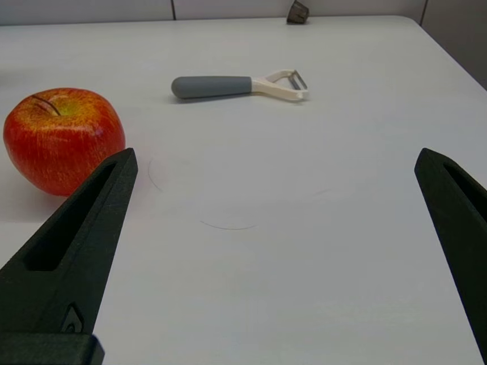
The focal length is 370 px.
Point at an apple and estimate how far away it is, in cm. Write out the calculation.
Location: (64, 140)
Edges: (18, 171), (104, 98)
Span in pixels = √((104 - 18)² + (171 - 98)²) = 113 px
Actual span ≈ 8.6 cm
Depth = focal length · actual span / span in pixels = 370 · 8.6 / 113 = 28.2 cm
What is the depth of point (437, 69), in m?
0.47
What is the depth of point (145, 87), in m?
0.46
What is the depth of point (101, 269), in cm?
9.9
